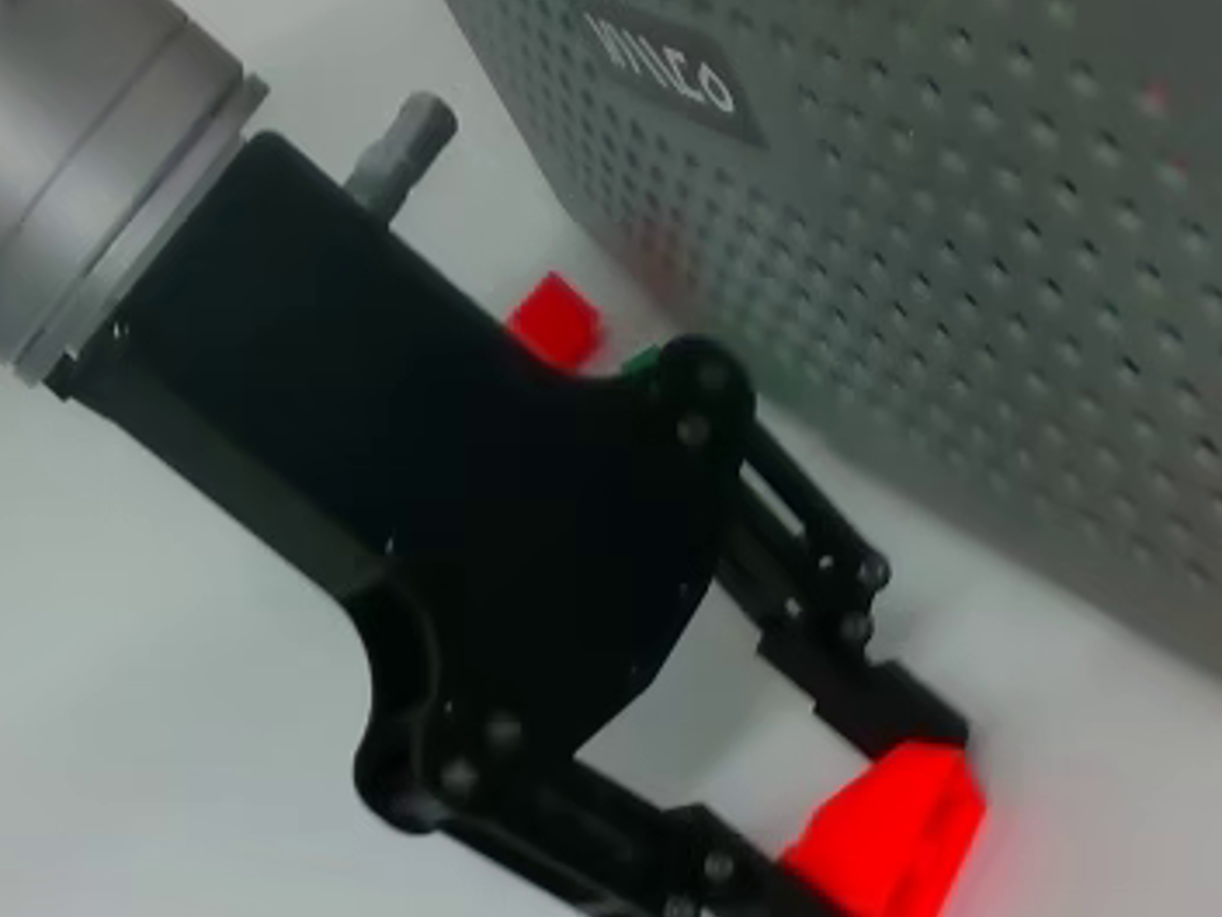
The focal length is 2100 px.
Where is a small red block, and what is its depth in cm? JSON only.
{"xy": [883, 849], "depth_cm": 32.6}
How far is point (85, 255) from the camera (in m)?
0.263
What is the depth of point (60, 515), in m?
0.543
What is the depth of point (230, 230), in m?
0.268
